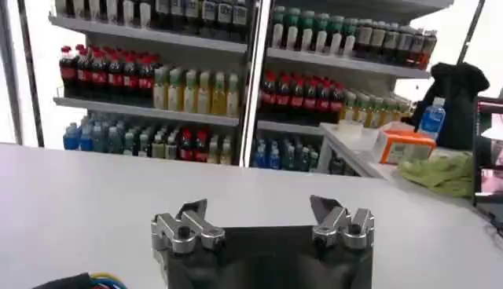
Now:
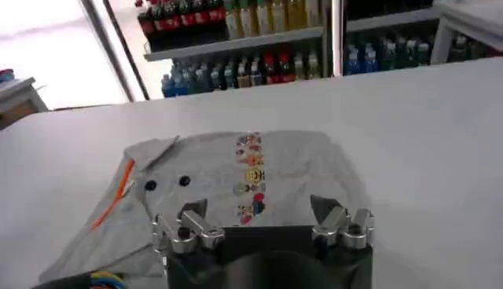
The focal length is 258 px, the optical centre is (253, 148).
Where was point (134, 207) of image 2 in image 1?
out of view
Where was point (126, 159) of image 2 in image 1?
out of view
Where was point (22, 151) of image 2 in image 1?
out of view
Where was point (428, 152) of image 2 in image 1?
hidden
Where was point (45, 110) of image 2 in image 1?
out of view
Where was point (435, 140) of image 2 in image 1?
hidden
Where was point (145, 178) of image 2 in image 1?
out of view
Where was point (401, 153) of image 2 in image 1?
hidden
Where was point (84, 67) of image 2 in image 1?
out of view
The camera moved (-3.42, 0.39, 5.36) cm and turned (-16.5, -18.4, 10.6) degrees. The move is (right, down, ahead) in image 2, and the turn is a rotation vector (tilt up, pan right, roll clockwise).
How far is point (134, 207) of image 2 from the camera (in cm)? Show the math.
Match in image 1: out of view, so can't triangulate
Estimated depth ≈ 31.9 cm
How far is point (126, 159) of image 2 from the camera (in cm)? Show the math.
Match in image 1: out of view, so can't triangulate
Estimated depth ≈ 41.5 cm
